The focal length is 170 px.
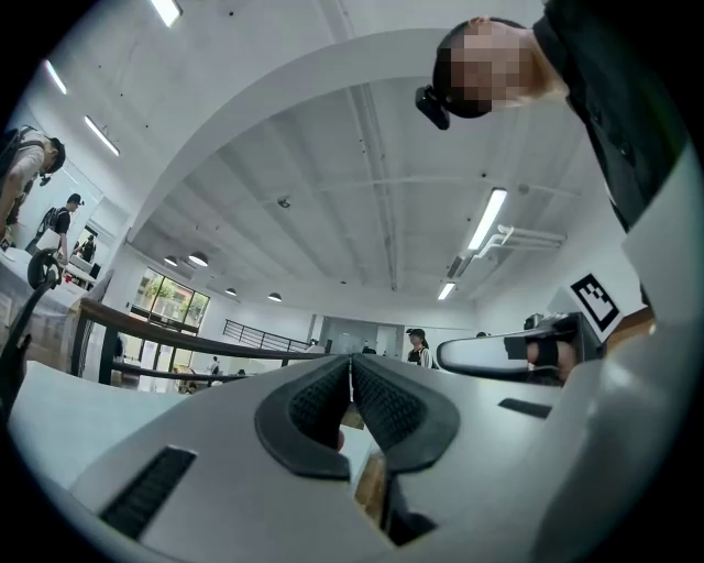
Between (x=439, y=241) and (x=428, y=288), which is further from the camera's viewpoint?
(x=428, y=288)

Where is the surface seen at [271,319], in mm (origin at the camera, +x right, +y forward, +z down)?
(-3240, 6307, 1749)

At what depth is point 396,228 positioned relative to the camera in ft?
9.89

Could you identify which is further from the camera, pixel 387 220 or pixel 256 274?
pixel 256 274

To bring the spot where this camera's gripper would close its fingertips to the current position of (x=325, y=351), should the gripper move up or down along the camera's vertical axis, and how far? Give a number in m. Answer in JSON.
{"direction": "down", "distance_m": 2.453}

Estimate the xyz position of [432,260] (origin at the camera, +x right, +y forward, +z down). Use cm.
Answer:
(201.9, 381.5, -41.2)

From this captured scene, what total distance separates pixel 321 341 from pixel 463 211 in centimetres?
609.2

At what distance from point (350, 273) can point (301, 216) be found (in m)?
2.69

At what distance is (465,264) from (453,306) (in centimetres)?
304.9

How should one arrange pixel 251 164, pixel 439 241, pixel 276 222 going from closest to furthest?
pixel 251 164 < pixel 439 241 < pixel 276 222

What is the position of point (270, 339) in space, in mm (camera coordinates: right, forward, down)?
(-3195, 6006, 2490)

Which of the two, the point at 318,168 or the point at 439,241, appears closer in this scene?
the point at 318,168

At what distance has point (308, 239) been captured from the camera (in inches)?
163.03

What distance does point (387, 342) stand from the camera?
5792mm

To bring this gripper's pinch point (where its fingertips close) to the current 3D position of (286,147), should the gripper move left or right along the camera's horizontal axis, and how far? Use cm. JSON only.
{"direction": "left", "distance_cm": 92.1}

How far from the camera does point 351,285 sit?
6283 mm

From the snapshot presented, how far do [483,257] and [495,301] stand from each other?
2.57m

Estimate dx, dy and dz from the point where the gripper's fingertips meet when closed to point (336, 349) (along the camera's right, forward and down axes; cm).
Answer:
(-56.9, 603.9, 277.2)

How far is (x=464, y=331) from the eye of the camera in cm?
469.2

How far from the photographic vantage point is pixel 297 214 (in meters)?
3.38

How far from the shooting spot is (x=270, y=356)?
1250 mm

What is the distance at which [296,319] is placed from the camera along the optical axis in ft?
20.47

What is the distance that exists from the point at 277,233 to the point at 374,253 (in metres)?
2.60

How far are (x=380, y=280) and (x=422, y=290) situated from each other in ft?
5.07

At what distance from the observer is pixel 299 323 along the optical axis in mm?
6173

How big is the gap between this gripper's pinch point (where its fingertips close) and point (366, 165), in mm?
2347

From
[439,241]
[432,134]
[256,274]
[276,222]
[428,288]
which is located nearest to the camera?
[432,134]
